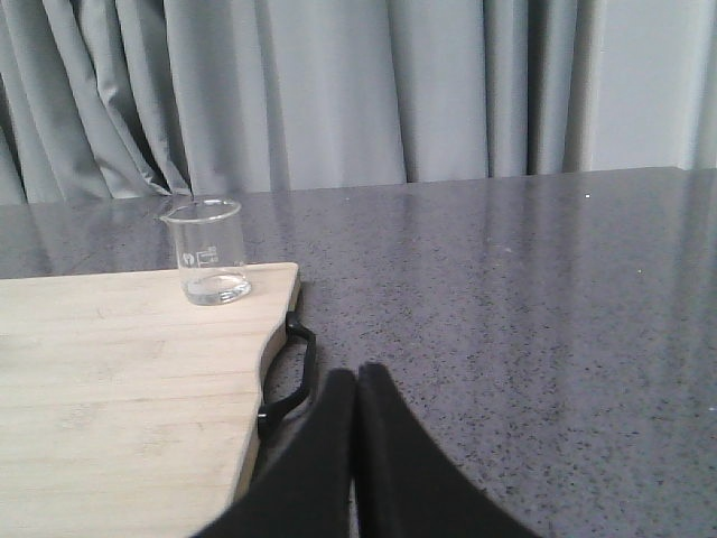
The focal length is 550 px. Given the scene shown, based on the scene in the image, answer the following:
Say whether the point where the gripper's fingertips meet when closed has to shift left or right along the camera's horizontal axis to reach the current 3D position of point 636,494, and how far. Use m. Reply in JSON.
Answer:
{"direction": "right", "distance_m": 0.109}

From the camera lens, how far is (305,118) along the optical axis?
2.421 feet

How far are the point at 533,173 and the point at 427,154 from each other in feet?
0.49

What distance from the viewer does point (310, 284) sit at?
441 mm

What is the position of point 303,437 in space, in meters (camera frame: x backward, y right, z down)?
(-0.085, -0.009, 0.028)

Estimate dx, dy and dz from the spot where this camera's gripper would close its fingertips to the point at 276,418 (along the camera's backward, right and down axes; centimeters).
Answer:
(-14.5, -4.2, 4.5)

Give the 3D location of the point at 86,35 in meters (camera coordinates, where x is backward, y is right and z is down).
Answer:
(-0.670, -0.333, -0.268)

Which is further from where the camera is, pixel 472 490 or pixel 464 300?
pixel 464 300

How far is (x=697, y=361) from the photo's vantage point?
11.99 inches

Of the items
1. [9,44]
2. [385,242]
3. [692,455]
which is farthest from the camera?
[9,44]

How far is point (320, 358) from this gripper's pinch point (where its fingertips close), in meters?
0.22

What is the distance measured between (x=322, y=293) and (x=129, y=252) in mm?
236

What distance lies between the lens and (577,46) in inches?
27.53

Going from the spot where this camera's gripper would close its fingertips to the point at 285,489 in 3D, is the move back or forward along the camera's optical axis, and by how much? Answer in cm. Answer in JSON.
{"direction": "back", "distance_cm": 4.6}

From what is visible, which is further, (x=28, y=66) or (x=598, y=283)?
(x=28, y=66)

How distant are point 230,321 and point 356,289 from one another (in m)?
0.11

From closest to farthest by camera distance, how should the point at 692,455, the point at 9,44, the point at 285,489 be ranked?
the point at 285,489 < the point at 692,455 < the point at 9,44

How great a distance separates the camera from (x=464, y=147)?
731 mm

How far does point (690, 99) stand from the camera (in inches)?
27.09

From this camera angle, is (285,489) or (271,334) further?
(271,334)

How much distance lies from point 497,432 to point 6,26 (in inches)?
29.12

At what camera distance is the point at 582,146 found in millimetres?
732

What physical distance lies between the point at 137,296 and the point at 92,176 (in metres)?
0.45

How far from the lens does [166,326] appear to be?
13.54 inches

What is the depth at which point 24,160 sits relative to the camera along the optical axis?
749mm

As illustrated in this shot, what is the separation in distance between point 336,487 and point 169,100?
0.73m

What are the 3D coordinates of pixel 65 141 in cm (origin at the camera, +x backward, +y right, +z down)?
(-73.0, -39.1, -15.2)
